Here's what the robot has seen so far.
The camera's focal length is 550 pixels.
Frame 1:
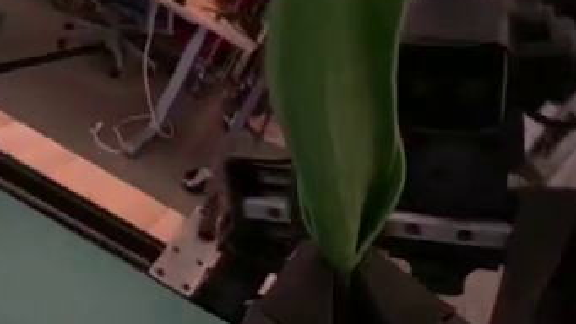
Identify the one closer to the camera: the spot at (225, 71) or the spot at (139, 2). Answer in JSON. {"value": "spot at (139, 2)"}
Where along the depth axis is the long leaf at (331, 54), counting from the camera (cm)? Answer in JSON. {"value_cm": 9}
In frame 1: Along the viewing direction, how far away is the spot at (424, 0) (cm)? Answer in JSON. {"value_cm": 19}
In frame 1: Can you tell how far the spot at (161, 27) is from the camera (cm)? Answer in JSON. {"value_cm": 340}
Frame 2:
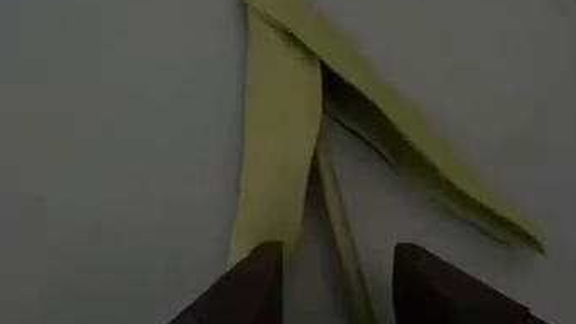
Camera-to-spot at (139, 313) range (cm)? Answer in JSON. {"value_cm": 11}
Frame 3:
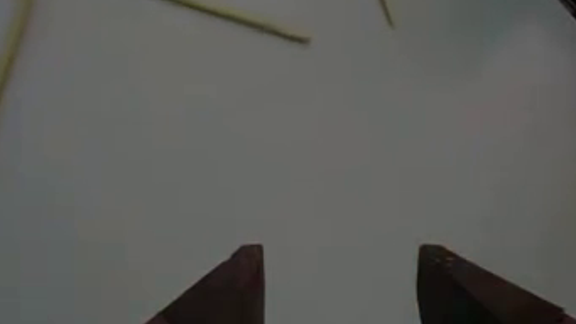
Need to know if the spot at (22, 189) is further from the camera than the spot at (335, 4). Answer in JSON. {"value": false}
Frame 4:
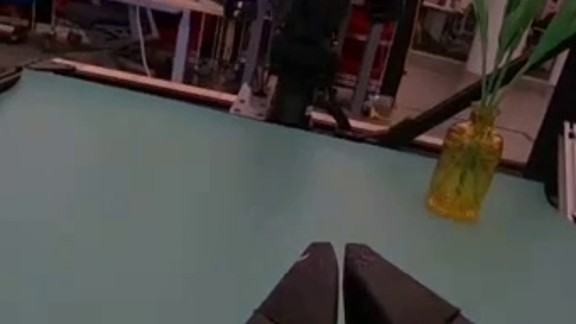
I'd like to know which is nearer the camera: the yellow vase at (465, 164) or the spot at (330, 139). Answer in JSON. {"value": "yellow vase at (465, 164)"}
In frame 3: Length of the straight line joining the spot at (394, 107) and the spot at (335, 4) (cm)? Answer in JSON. {"value_cm": 8}
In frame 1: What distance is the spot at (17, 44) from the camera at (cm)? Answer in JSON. {"value_cm": 322}
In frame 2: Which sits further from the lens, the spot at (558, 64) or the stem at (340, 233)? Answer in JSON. {"value": "spot at (558, 64)"}
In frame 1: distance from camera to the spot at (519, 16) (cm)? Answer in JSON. {"value_cm": 18}
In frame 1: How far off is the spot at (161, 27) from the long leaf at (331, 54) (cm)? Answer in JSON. {"value_cm": 350}
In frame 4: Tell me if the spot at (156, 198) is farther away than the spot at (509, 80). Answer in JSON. {"value": false}
